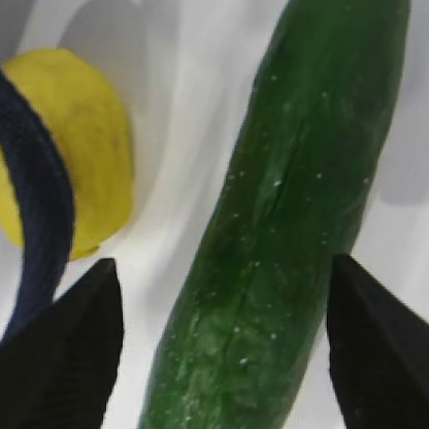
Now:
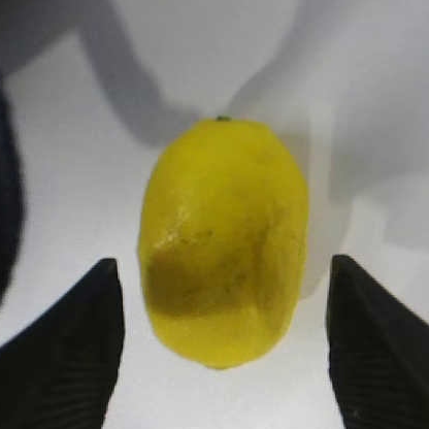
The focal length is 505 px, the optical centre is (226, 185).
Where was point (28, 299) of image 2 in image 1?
out of view
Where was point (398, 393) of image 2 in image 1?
on the gripper
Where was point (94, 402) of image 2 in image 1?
on the gripper
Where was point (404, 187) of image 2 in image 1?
[225, 82]
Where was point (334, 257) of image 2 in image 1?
on the gripper
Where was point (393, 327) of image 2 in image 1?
on the gripper
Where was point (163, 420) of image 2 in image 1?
hidden
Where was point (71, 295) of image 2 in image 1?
on the gripper
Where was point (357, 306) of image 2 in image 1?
on the gripper
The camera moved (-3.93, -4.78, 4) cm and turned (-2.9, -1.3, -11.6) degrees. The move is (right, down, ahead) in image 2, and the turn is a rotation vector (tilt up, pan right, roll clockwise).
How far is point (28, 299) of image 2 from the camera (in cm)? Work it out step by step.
Match in image 1: out of view, so can't triangulate
Depth ≈ 20.8 cm
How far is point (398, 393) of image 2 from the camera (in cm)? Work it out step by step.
Match in image 1: it moves with the camera, so can't triangulate
Depth ≈ 7.4 cm
